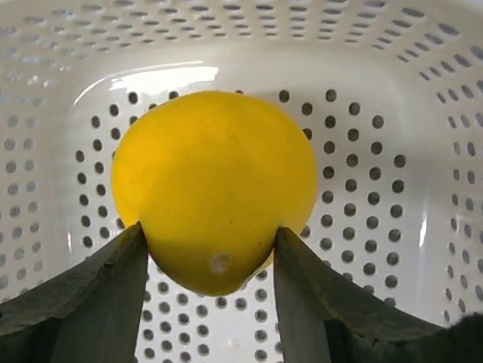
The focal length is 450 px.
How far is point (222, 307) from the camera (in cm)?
24.0
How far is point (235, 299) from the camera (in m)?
0.24
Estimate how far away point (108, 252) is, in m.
0.11
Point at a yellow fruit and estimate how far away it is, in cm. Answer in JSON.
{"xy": [214, 172], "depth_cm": 13.4}
